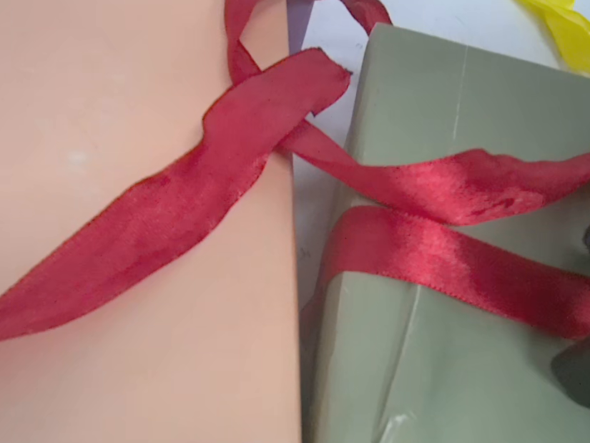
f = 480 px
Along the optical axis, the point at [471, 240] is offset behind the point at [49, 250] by 2 cm.
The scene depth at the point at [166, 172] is 12 cm.
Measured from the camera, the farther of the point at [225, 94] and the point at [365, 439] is the point at [225, 94].
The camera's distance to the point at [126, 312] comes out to 11 cm.
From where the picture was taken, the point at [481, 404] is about 11 cm away.
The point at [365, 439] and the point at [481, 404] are 3 cm apart.
